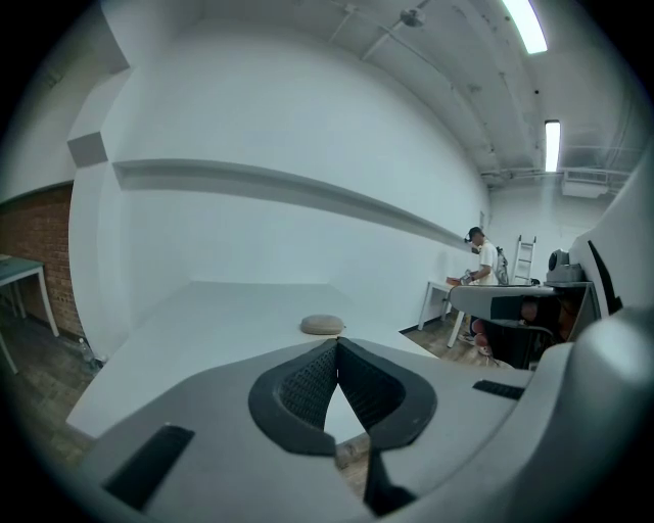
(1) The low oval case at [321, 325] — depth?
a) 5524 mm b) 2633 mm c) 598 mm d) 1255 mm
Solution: c) 598 mm
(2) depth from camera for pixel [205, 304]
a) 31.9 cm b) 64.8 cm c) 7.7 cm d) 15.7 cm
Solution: b) 64.8 cm
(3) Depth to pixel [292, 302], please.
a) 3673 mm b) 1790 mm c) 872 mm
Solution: c) 872 mm
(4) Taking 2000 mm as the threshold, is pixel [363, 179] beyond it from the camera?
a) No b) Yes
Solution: a) No
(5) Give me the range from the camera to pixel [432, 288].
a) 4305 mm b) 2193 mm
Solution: b) 2193 mm
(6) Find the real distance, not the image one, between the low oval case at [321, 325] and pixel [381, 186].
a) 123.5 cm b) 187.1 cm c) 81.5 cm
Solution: a) 123.5 cm
